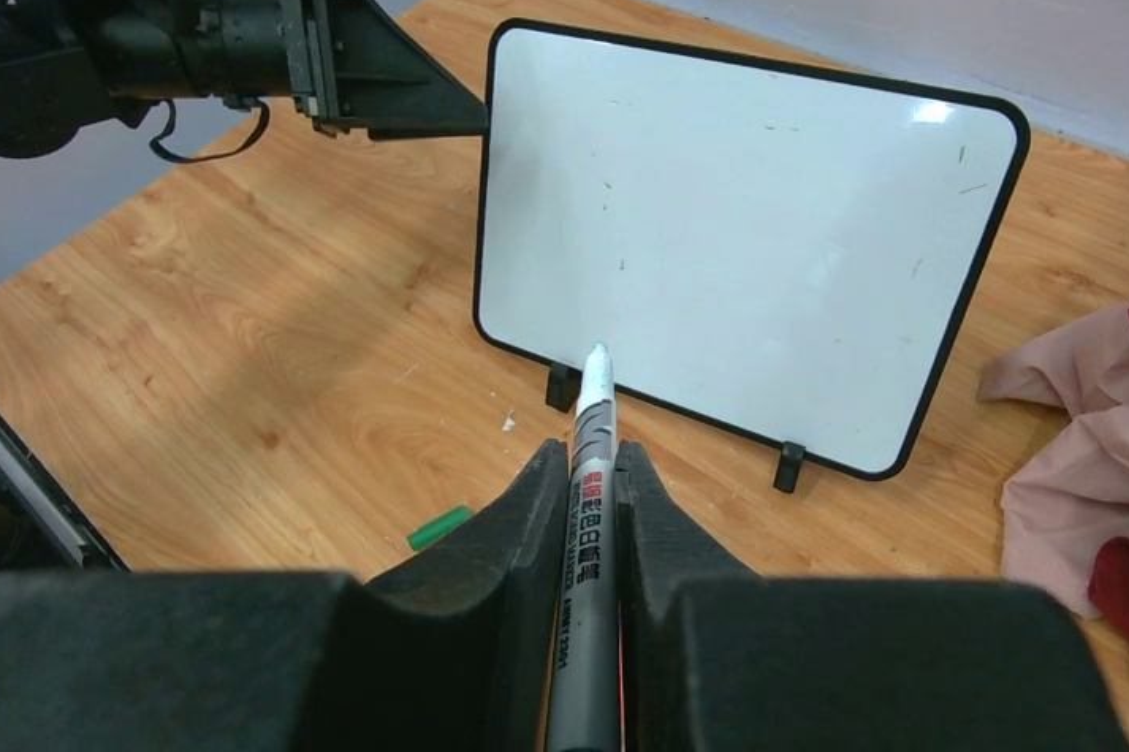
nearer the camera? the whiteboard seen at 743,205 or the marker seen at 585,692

marker

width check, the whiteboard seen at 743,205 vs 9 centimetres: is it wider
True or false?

true

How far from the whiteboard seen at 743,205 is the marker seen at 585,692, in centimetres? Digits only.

32.2

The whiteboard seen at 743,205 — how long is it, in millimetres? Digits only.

293

